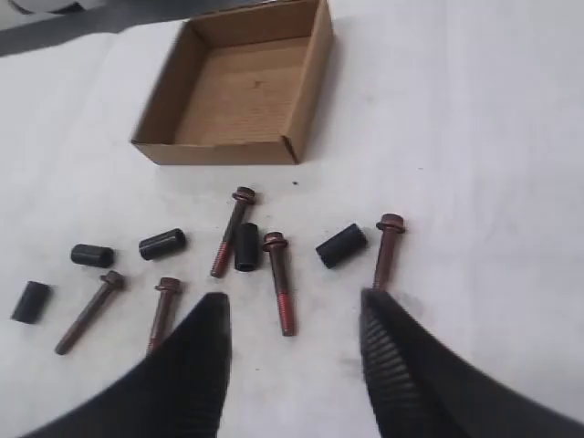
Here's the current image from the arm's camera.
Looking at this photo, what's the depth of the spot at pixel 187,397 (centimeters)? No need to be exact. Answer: 8 cm
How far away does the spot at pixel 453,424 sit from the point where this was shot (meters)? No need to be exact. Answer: 0.06 m
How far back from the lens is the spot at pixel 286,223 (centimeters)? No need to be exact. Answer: 35 cm
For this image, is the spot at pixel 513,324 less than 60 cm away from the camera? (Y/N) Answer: Y
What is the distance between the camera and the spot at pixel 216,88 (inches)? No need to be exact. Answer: 18 in
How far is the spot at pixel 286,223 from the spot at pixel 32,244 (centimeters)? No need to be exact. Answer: 26 cm
